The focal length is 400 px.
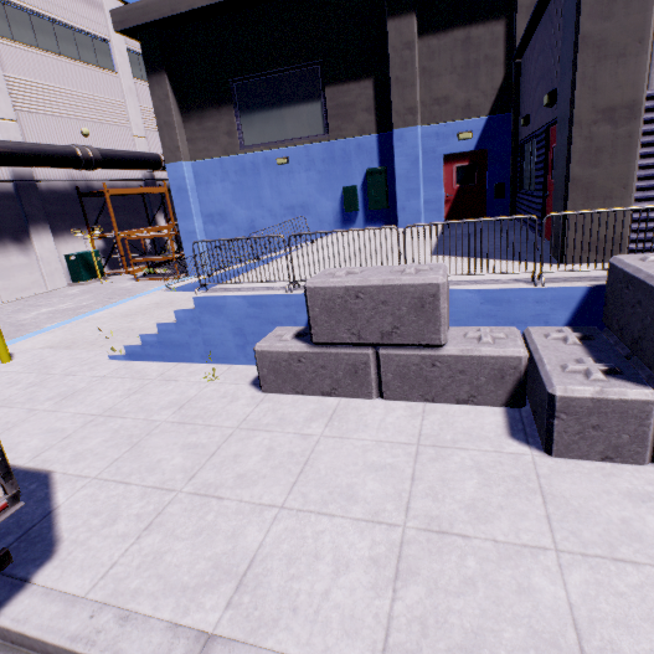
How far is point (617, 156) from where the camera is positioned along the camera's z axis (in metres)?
6.04

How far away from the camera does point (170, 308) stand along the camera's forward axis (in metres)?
13.2

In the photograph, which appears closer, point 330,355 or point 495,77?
point 330,355

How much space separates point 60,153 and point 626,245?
2173 centimetres

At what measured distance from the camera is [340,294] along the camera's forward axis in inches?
219

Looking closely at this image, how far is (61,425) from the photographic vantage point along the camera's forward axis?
20.7 ft

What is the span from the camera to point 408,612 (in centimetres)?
300

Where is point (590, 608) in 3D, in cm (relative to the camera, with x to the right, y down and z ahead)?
(188, 201, 287)

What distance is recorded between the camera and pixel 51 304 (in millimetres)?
16170

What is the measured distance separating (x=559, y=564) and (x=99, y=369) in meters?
8.43

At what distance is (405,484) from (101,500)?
11.1 feet

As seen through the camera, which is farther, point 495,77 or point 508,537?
point 495,77

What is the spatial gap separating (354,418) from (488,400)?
6.06 feet

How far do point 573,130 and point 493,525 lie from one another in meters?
5.97

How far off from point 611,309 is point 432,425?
279 cm

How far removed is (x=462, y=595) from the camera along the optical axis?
3073 millimetres

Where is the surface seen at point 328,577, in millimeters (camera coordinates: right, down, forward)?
(13, 2058, 3343)

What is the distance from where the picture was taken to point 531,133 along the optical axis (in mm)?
10562

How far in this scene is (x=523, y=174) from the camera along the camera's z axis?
12.8 m

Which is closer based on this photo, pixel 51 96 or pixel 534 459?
pixel 534 459

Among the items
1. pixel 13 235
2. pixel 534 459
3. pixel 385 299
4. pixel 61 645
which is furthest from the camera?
pixel 13 235

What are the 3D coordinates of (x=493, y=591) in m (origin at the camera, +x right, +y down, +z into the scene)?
(1.27, 2.01, 3.07)

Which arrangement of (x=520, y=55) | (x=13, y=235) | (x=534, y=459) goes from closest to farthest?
(x=534, y=459)
(x=520, y=55)
(x=13, y=235)
